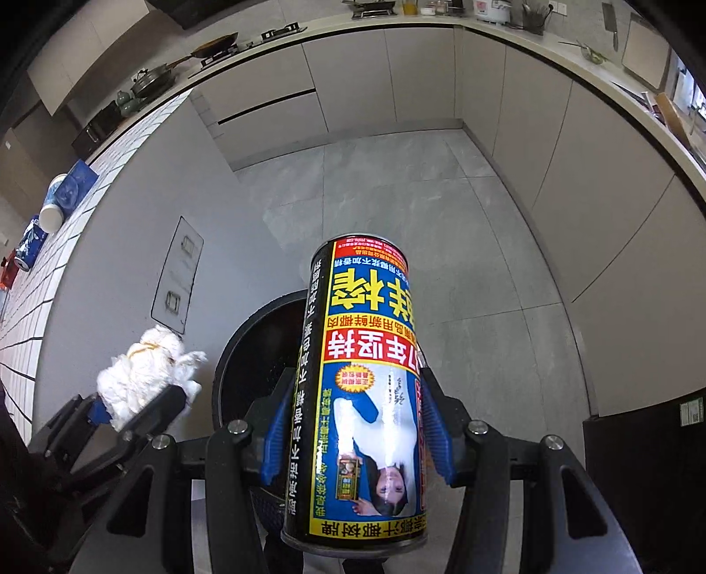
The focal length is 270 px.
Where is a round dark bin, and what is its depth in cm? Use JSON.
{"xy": [265, 345], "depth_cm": 33.4}
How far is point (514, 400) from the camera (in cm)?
77.7
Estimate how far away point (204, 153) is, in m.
0.433
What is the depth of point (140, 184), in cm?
25.5
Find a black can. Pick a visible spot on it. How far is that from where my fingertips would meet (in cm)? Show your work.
Where the fingertips would meet: at (357, 379), depth: about 12.9 cm
Black can: at (356, 477), depth: about 6.9 cm
Forward = object depth - fingertip depth = 6.9 - 12.9 = -6.0 cm
Right of the fingertips: about -0.1 cm
Down from the fingertips: about 1.5 cm
Straight-line distance = sqrt(forward^2 + right^2 + down^2) = sqrt((-6.0)^2 + (-0.1)^2 + 1.5^2) = 6.2 cm
